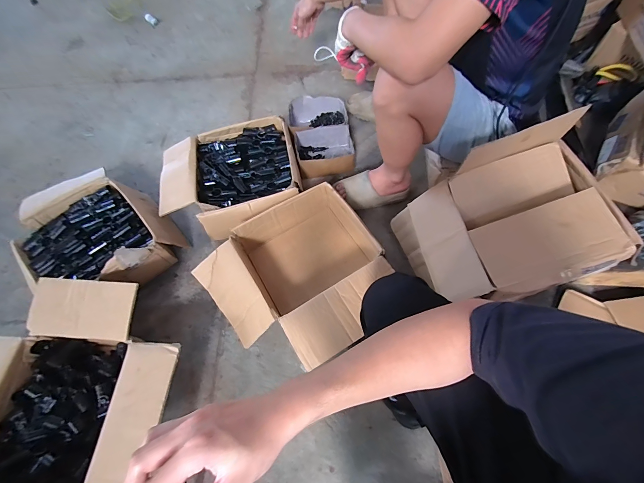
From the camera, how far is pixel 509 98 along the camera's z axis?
0.684 m

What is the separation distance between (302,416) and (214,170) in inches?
32.62

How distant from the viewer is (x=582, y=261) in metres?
0.607

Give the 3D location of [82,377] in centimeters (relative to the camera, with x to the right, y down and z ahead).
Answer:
(-57.7, 32.9, 72.5)

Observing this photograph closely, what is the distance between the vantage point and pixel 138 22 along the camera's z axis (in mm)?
1667

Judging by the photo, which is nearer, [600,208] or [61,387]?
[600,208]

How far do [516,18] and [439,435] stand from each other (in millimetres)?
714

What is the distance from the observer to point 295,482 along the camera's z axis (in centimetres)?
67.6

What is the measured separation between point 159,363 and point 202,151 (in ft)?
2.217

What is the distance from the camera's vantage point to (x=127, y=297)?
2.346 ft

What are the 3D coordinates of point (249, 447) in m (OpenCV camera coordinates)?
(-0.061, 0.174, 0.254)

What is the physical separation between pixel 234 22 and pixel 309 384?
187.6cm

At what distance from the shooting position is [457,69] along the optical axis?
63.6 cm

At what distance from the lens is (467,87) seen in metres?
0.660

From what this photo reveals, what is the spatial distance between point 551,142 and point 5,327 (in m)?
1.537

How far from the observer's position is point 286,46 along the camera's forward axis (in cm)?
146.6

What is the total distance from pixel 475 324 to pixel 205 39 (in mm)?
1781

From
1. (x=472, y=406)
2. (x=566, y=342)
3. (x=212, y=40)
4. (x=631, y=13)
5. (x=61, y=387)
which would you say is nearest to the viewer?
(x=566, y=342)

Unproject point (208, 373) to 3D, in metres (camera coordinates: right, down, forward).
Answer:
(-0.297, 0.345, 0.783)

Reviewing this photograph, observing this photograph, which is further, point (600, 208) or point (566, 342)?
point (600, 208)

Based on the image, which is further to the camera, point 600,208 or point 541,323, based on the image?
point 600,208

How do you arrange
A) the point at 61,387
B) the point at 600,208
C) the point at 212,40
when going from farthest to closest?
the point at 212,40 > the point at 61,387 > the point at 600,208

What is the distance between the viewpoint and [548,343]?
23.1cm
